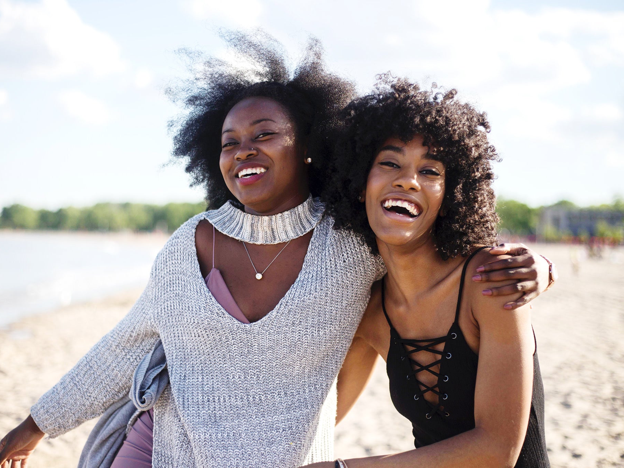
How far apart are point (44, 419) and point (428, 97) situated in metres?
2.69

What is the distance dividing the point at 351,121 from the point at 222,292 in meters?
1.08

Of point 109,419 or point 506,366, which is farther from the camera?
point 109,419

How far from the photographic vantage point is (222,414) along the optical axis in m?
2.33

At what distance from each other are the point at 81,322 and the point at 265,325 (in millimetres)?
11654

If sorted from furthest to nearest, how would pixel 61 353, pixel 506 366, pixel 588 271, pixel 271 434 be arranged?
pixel 588 271 → pixel 61 353 → pixel 271 434 → pixel 506 366

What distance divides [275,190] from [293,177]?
0.15 m

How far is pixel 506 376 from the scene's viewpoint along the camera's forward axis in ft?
6.19

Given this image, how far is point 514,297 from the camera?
1925 millimetres

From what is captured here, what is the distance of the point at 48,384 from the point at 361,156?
266 inches

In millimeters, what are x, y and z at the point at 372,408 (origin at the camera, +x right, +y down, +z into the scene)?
(742, 2161, 6056)

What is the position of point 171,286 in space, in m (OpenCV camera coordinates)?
(-0.74, 0.28, 2.56)

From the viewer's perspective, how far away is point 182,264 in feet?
8.53

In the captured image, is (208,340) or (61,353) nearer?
(208,340)

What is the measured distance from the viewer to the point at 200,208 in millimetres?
5148

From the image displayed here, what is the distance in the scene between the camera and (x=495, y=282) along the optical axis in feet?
6.51

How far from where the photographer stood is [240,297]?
250cm

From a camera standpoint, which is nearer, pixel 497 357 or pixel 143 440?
pixel 497 357

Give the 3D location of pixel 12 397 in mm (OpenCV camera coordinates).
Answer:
(-4035, 2205, 6484)

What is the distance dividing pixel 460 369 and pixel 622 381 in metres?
6.13

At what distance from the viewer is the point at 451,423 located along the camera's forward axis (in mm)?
2139

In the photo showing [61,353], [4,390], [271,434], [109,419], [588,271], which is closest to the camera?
[271,434]

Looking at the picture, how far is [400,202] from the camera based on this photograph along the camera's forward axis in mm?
2088
